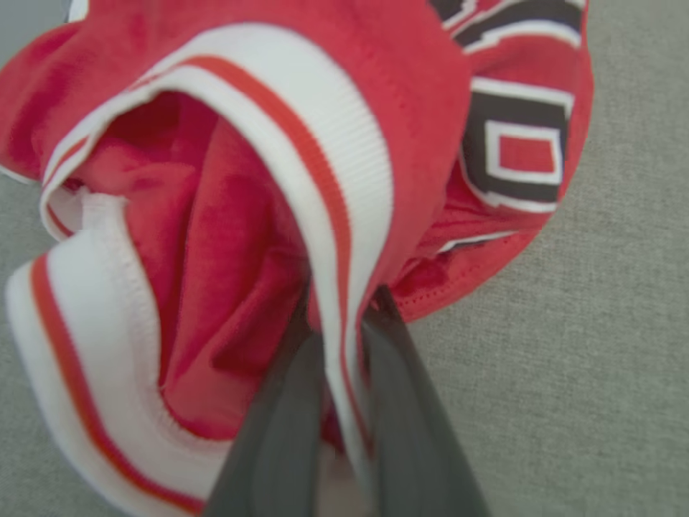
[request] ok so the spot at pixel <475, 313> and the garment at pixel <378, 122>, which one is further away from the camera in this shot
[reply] The spot at pixel <475, 313>.
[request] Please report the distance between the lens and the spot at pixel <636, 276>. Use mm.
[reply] About 123 millimetres.
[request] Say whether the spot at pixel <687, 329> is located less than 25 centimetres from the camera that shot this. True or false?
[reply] True.
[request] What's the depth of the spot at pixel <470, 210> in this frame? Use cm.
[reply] About 10.6 centimetres.
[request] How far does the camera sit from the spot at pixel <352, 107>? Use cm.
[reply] About 7.1 centimetres.
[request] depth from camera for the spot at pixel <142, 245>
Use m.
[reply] About 0.085 metres.
